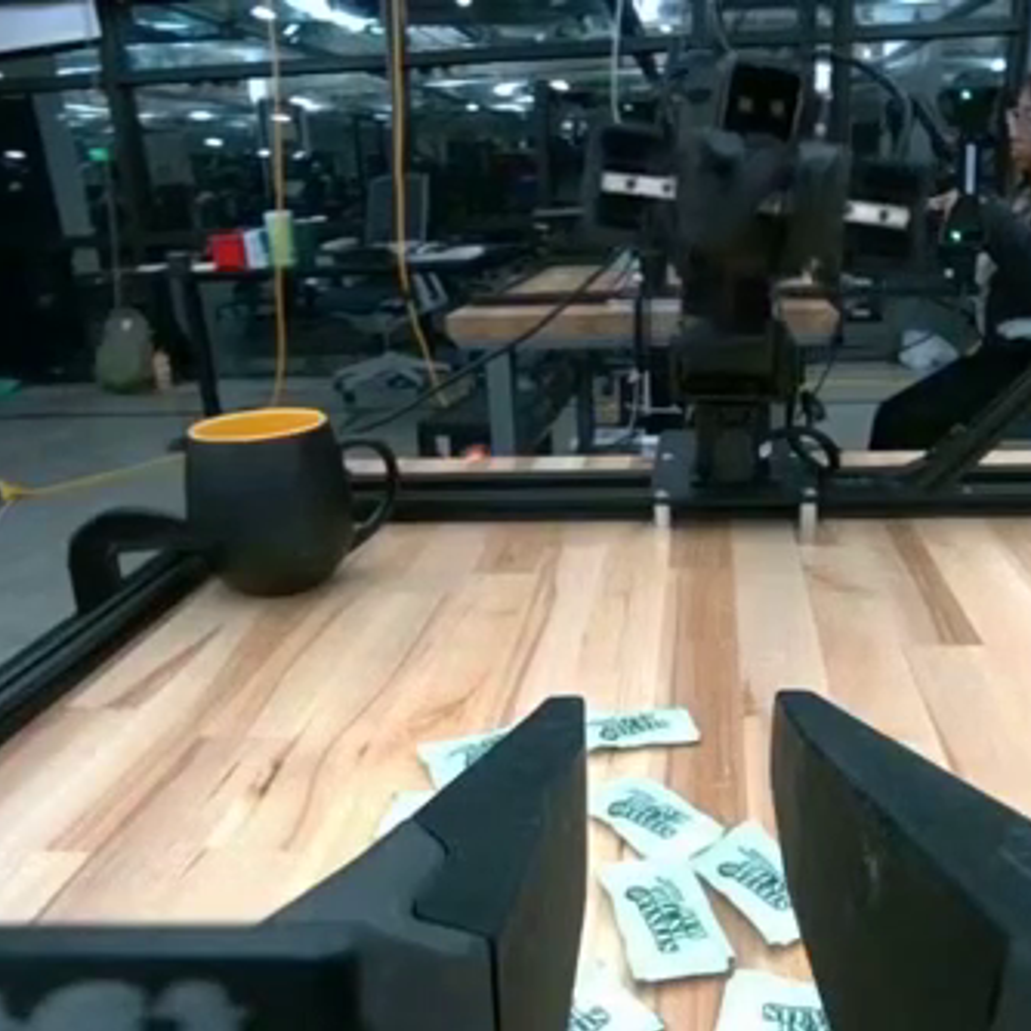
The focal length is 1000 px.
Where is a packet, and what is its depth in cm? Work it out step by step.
Pixel: (668, 927)
Edge pixels: (621, 933), (705, 905)
Apparent span = √((705 − 621)² + (933 − 905)²) = 89 px
True span ≈ 3.2 cm
Distance = focal length × true span / apparent span = 1000 × 3.2 / 89 = 36.0 cm
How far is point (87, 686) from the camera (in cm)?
53.7
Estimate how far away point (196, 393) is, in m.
4.71
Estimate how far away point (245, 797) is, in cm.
43.2
